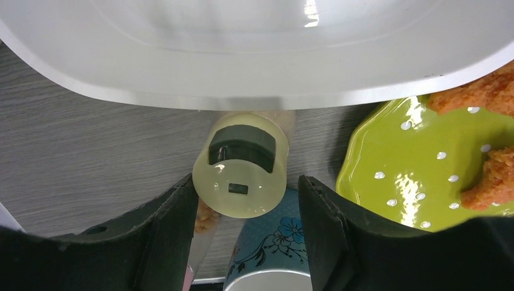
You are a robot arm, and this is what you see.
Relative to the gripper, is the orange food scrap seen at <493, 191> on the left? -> Nope
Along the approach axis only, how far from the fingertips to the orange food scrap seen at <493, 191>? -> Roughly 1.9 centimeters ahead of the tips.
